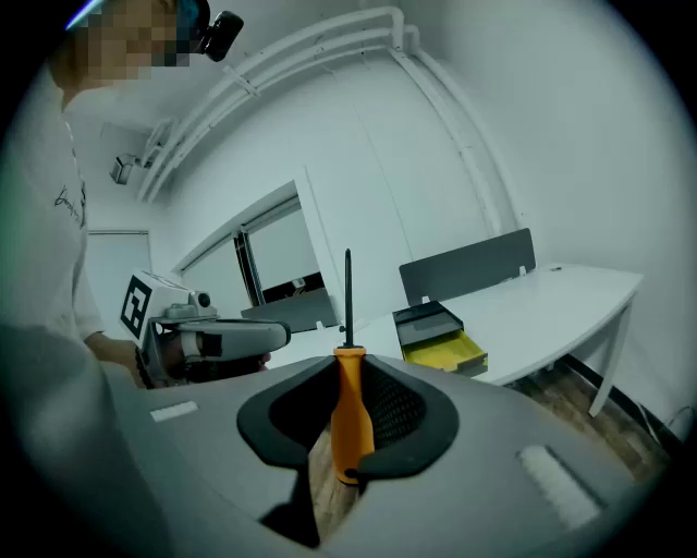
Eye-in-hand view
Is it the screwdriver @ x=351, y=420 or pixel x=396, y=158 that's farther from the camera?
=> Pixel x=396, y=158.
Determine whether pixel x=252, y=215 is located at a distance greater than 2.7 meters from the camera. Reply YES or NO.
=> NO.
